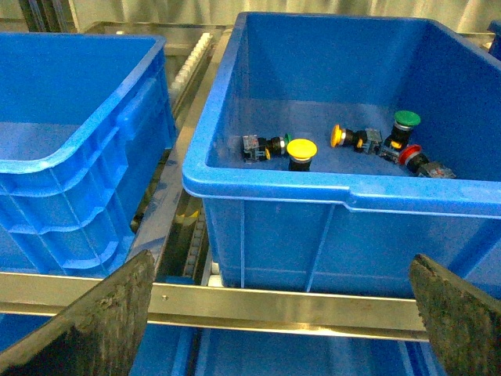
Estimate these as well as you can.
Query: Turned upside down by a half turn, would the image show the green cap located at [405, 117] in its right half?
a. no
b. yes
Result: a. no
Query: Which appears later when sweeping across the photo from right to left, the green cap located at [405, 117] or the yellow-capped button located at [300, 148]?
a. the green cap
b. the yellow-capped button
Result: b. the yellow-capped button
